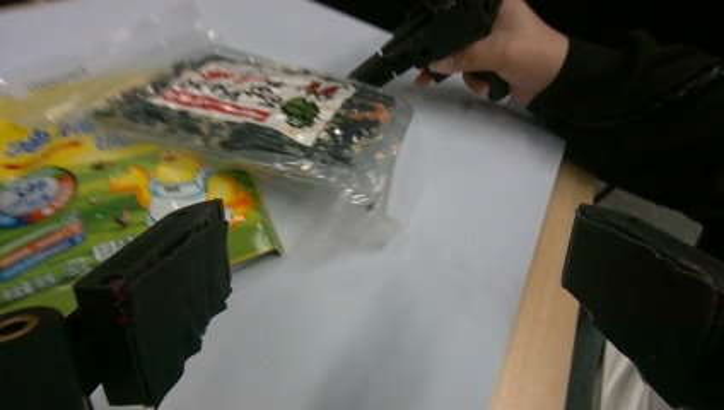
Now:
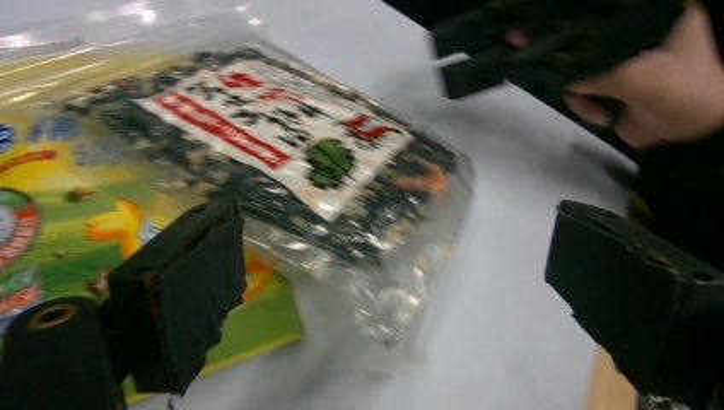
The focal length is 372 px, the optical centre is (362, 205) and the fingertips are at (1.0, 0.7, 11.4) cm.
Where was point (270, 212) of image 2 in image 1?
[268, 145]
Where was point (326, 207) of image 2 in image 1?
[305, 138]
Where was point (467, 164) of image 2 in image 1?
[402, 102]
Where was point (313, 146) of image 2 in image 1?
[285, 104]
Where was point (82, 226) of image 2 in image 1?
[107, 184]
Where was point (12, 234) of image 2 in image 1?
[58, 193]
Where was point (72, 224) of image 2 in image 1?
[100, 183]
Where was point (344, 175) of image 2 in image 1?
[313, 117]
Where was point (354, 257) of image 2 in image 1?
[333, 161]
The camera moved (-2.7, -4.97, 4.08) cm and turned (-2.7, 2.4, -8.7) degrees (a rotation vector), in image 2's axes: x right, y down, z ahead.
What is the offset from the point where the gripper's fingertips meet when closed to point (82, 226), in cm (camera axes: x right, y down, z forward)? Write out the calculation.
In image 1: (107, 184)
Lens distortion: small
With the camera's turn undone = (107, 184) rotated by (2.7, -2.4, 8.7) degrees = (89, 124)
Parallax in y = 124 - 226 = -102 px
Pixels from centre = 124 - 205 = -81 px
Depth = (focal length · move down - pixels from centre · move ahead) / parallax = (372 · (-4.97) - (-81) · 4.08) / (-102) = (-1848.84 - (-330.48)) / (-102) = -1518.36 / (-102) = 14.9 cm
Right of the camera = (x - centre x) · depth / focal length = (82 - 362) · 14.9 / 372 = -11.2 cm
Down from the camera = (y - centre y) · depth / focal length = (226 - 205) · 14.9 / 372 = 0.8 cm
From the fingertips = (right, down, depth) - fingertips = (-11.2, 0.8, 14.9) - (1.0, 0.7, 11.4) = (-12.2, 0.1, 3.5) cm
Between the fingers? no
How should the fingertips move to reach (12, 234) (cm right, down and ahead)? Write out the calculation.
In image 1: (58, 193)
Lens distortion: small
With the camera's turn undone = (58, 193) rotated by (2.7, -2.4, 8.7) degrees = (36, 126)
Parallax in y = 126 - 234 = -108 px
Pixels from centre = 126 - 205 = -79 px
Depth = (focal length · move down - pixels from centre · move ahead) / parallax = (372 · (-4.97) - (-79) · 4.08) / (-108) = (-1848.84 - (-322.32)) / (-108) = -1526.52 / (-108) = 14.1 cm
Right of the camera = (x - centre x) · depth / focal length = (12 - 362) · 14.1 / 372 = -13.3 cm
Down from the camera = (y - centre y) · depth / focal length = (234 - 205) · 14.1 / 372 = 1.1 cm
From the fingertips = (right, down, depth) - fingertips = (-13.3, 1.1, 14.1) - (1.0, 0.7, 11.4) = (-14.3, 0.4, 2.7) cm
Between the fingers? no
